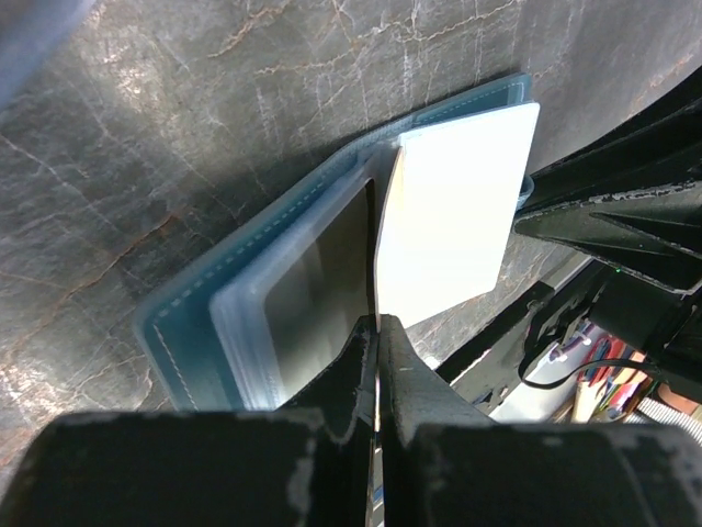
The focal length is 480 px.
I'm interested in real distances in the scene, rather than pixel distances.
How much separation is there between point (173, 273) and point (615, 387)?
75.3cm

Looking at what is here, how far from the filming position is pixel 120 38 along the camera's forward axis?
0.292 ft

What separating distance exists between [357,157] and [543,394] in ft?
1.607

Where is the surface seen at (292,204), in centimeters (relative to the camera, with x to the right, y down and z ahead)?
(-1.6, -1.6, 13.4)

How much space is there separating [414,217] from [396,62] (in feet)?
0.182

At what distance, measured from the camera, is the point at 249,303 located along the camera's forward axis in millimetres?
127

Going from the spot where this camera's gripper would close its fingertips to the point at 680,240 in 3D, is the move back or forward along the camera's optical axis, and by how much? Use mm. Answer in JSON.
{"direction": "forward", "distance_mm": 29}

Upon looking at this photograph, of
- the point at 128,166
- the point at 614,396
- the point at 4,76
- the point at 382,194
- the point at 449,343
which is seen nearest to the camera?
the point at 4,76

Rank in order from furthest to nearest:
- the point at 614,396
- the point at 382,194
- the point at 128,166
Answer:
the point at 614,396 > the point at 382,194 > the point at 128,166

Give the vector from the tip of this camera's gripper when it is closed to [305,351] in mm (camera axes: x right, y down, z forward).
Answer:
(-23, 10, 7)

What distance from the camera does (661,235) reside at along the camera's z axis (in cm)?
18.1

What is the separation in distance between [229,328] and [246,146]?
48mm

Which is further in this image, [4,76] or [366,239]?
[366,239]

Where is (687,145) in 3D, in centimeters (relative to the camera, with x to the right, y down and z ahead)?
(12.5, -4.4, 16.7)

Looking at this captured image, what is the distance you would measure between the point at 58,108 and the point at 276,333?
3.04 inches

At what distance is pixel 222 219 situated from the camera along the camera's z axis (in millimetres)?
124

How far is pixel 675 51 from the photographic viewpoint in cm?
26.7

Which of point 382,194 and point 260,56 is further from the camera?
point 382,194

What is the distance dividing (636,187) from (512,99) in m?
0.057

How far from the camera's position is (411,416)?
0.073 m

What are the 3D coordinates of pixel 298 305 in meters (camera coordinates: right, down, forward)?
(-0.015, 0.013, 0.144)

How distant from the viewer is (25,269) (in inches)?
3.95

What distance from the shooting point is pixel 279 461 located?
32mm

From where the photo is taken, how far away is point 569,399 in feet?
2.243

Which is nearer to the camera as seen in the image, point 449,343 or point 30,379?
point 30,379

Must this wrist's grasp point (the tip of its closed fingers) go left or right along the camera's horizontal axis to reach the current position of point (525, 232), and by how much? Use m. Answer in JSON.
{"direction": "right", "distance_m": 0.071}

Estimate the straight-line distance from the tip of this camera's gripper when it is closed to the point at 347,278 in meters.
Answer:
0.020
